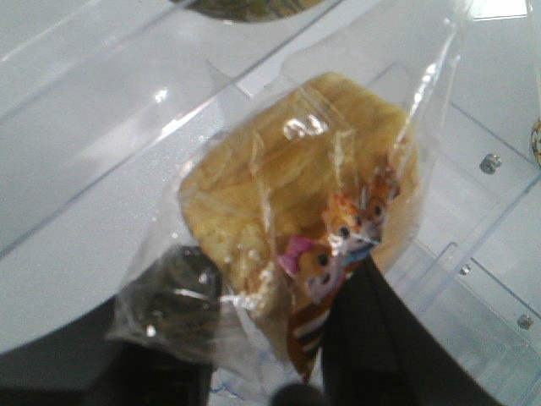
camera depth of point (348, 200) = 9.2 cm
proximity winner point (171, 316) vs point (155, 249) = point (171, 316)
point (467, 277) distance from viewpoint = 28.1 cm
point (119, 123) depth = 32.8 cm
sensor-to-point (317, 48) distance = 36.4 cm
depth to point (33, 38) = 36.3 cm
distance from point (348, 200) to point (33, 38) = 37.5 cm
